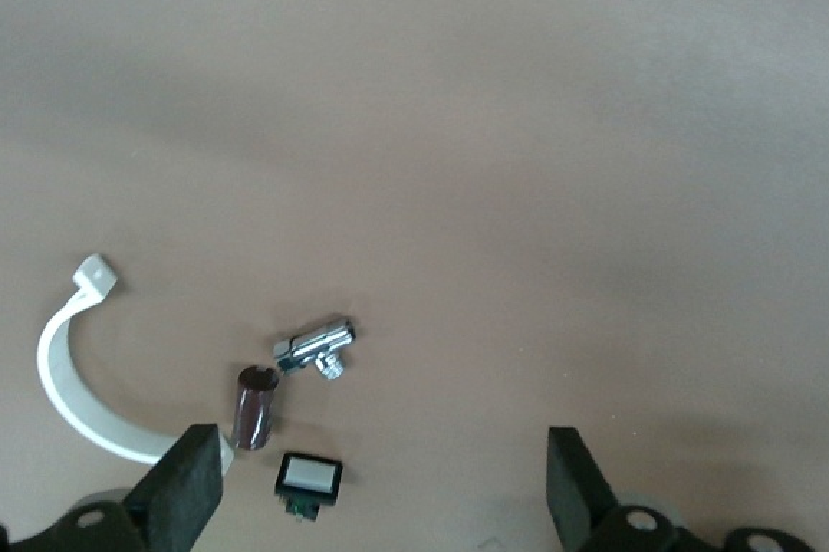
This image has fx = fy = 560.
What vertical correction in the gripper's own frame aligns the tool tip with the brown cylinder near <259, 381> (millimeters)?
Move the gripper 59 mm down.

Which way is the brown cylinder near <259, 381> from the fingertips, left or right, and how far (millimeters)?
Estimate: 108 mm left.

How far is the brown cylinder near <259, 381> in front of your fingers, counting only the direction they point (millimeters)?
About 244 mm, forward only.

